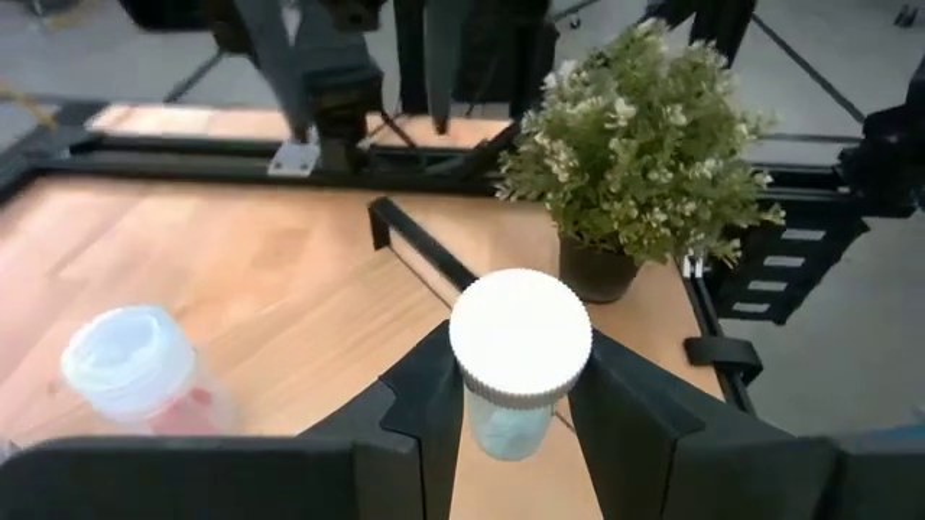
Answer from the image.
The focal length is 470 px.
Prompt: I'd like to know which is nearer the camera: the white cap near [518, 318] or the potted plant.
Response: white cap

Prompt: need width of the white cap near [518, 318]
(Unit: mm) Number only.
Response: 28

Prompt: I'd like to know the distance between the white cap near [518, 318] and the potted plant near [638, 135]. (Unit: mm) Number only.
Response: 233

